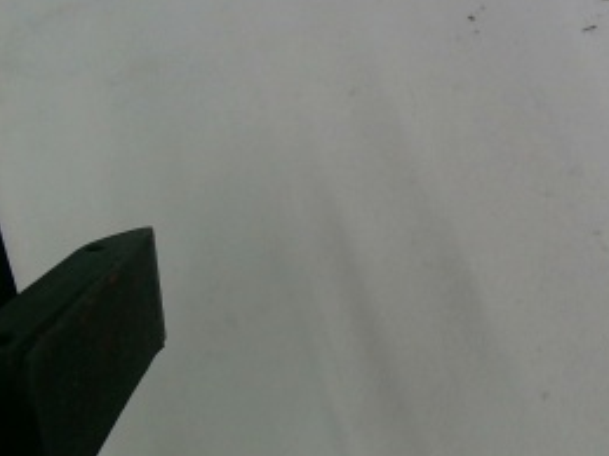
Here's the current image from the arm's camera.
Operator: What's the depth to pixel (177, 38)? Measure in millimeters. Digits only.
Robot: 191
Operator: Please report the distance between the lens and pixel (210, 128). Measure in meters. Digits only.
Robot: 0.187
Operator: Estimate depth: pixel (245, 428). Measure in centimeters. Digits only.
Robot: 17.8
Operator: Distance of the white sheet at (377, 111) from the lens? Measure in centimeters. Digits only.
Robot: 17.9
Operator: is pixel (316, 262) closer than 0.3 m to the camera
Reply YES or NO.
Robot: YES.
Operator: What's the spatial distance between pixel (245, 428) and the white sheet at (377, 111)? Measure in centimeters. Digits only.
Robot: 11.9
